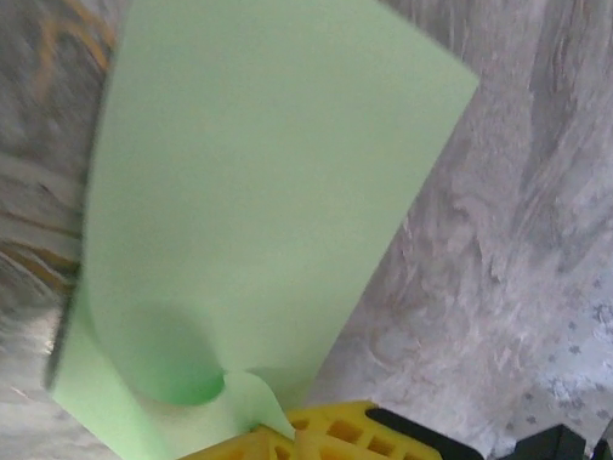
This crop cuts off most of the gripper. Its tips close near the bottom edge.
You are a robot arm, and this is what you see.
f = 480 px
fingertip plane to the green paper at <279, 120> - 0.045m
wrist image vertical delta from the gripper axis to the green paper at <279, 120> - up 0.057m
